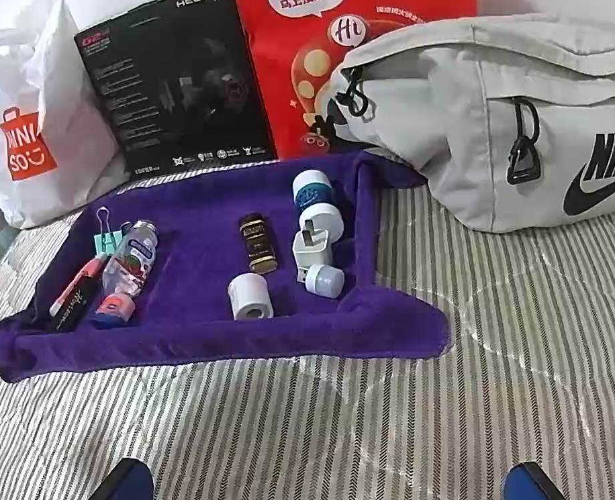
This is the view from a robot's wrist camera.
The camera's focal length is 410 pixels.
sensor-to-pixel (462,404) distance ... 9.1 inches
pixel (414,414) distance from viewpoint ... 9.2 inches
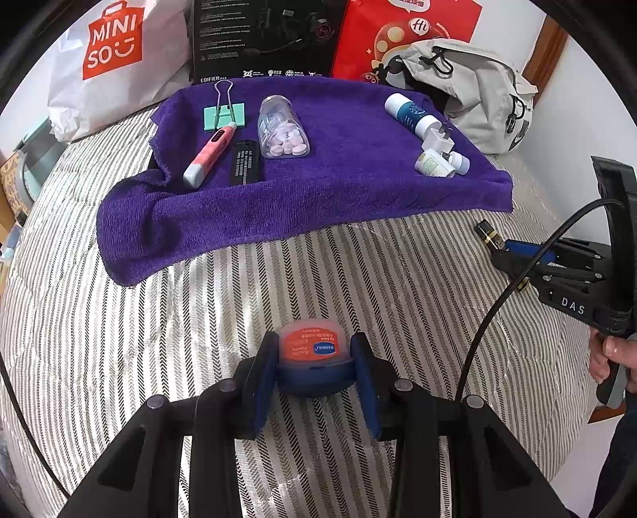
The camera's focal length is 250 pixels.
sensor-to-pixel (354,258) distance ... 6.3 inches
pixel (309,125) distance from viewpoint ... 8.7 inches
